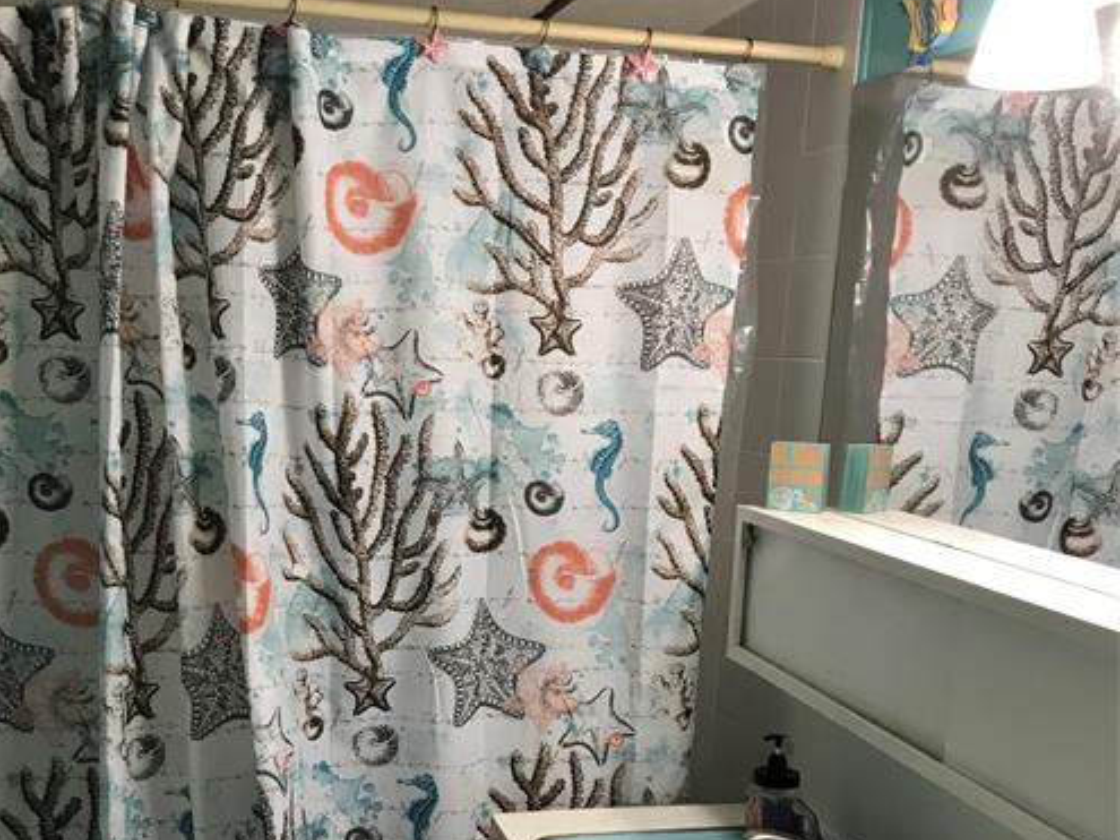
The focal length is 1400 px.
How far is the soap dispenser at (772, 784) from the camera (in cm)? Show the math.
Opposite edges: (780, 733), (771, 832)
Actual span ≈ 15.2 cm
Span in pixels = √((780 - 771)² + (832 - 733)²) = 99 px
Distance from the camera = focal length · actual span / span in pixels = 1400 · 15.2 / 99 = 214.9 cm
